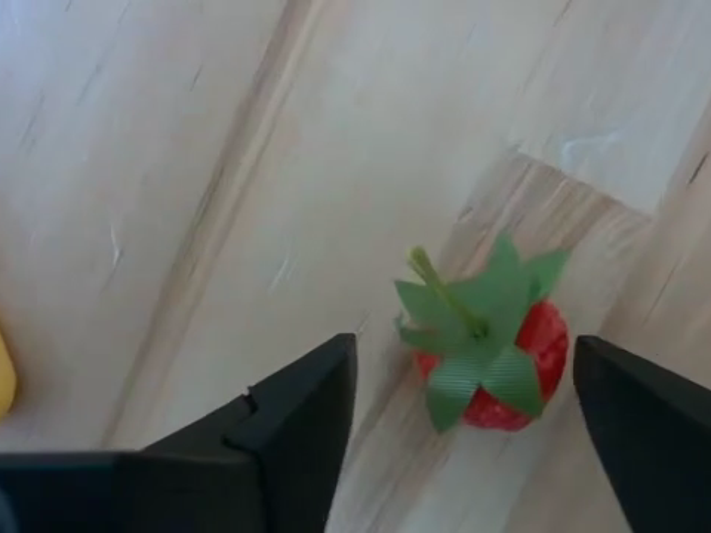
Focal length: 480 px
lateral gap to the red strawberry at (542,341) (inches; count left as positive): -0.5
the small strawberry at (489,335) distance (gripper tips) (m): 0.024
